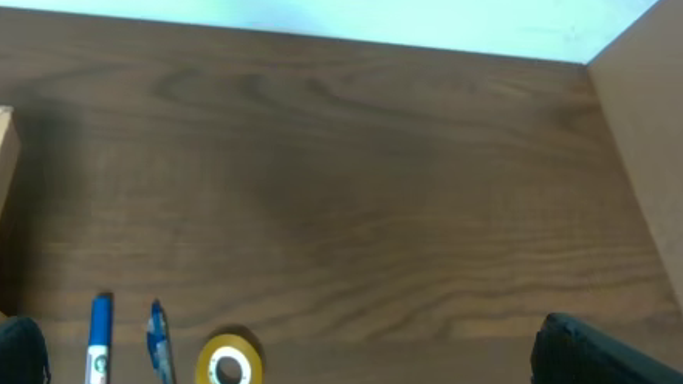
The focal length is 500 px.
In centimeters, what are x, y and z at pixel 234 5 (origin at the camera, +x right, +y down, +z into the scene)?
(-11.8, -20.7, 54.0)

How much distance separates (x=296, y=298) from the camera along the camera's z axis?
0.46 m

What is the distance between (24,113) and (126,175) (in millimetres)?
119

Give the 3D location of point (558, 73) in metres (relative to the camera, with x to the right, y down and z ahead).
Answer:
(0.284, -0.157, 0.690)

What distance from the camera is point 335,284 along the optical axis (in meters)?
0.47

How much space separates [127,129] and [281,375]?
0.28 metres

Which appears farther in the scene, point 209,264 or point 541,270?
point 541,270

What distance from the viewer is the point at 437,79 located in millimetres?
623

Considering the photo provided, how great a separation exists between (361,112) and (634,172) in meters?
0.34

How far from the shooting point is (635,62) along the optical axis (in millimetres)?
641

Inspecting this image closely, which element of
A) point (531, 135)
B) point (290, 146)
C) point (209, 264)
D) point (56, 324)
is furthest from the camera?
point (531, 135)

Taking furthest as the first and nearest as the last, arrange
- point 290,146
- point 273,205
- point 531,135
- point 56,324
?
1. point 531,135
2. point 290,146
3. point 273,205
4. point 56,324

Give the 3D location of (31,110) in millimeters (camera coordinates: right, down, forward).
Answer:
(-302, -79, 456)

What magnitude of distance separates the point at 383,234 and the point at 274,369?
0.17 metres

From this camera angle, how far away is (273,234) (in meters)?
0.48

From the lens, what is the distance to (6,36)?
0.48 m

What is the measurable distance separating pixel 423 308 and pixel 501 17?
1.172ft

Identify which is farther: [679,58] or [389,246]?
[679,58]

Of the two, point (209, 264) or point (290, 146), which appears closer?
point (209, 264)

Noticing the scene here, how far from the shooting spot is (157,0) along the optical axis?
0.52 metres

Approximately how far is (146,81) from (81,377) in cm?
29.2

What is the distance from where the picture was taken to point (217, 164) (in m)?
0.49

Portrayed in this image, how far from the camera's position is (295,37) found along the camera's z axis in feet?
1.93
